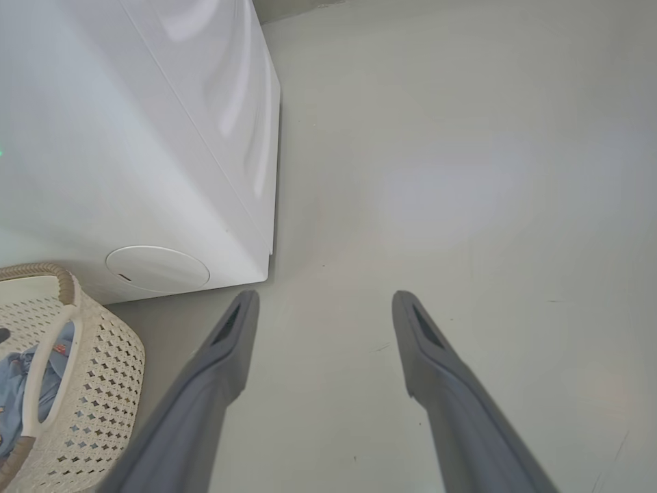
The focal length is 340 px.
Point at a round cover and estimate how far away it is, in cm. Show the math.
Location: (157, 269)
Endpoints: (107, 256), (206, 281)
Span in the image = √((206 - 107)² + (281 - 256)²) = 102 px
Real span ≈ 10.5 cm
Distance from the camera = focal length × real span / span in the image = 340 × 10.5 / 102 = 35.0 cm
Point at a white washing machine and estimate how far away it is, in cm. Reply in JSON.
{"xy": [81, 137], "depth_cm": 22.0}
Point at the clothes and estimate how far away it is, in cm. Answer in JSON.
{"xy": [0, 404], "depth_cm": 32.8}
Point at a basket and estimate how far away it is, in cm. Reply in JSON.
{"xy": [101, 357], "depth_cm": 33.3}
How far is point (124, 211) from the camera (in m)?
0.285
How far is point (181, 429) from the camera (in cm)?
6.2
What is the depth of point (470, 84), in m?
0.531
